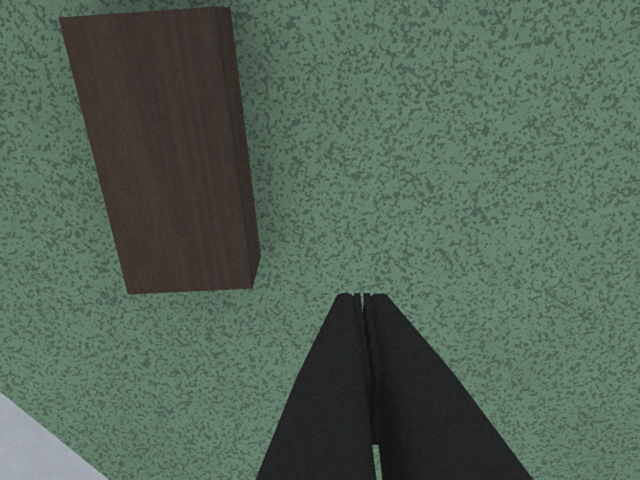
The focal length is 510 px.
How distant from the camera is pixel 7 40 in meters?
0.179

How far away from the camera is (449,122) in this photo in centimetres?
18.9

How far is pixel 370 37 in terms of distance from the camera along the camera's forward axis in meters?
0.177

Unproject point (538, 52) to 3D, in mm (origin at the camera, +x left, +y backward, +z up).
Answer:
(-76, -178, 66)

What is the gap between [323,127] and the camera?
7.49 inches

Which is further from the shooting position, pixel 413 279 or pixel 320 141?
pixel 413 279

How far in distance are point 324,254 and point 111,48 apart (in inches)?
4.24

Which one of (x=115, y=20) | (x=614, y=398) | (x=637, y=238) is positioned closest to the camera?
(x=115, y=20)

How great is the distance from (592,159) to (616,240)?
0.038 m

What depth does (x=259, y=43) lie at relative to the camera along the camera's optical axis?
17.8 centimetres

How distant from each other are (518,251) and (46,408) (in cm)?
23.1

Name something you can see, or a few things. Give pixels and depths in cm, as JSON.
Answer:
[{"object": "block", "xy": [169, 145], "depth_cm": 16.6}]

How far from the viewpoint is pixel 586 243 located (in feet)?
0.683

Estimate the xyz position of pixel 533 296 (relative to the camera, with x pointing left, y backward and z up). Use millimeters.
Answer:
(-91, -219, -24)

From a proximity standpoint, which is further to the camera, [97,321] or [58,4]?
[97,321]

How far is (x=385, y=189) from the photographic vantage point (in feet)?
0.656

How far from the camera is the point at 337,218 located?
0.205m

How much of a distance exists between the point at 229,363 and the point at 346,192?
98 mm
